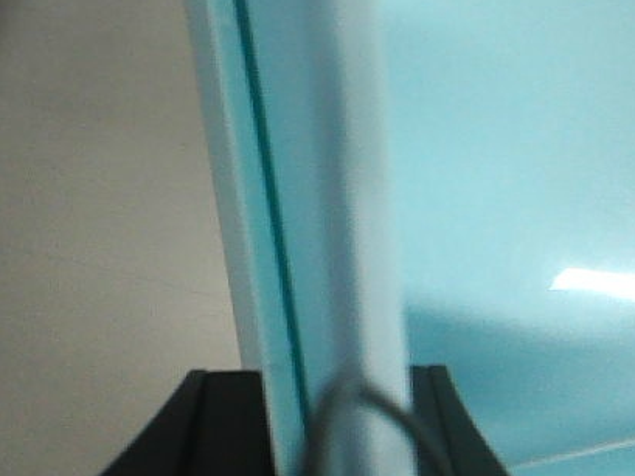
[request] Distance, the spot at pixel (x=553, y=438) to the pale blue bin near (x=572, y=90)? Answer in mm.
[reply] 99 mm.
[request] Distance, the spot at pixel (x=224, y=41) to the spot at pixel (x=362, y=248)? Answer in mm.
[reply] 44 mm.
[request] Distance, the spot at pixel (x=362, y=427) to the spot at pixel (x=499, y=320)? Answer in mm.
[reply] 121 mm.
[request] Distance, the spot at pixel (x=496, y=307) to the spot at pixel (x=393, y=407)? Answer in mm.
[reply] 115 mm.
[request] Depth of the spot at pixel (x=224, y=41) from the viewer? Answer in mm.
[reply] 99 mm.
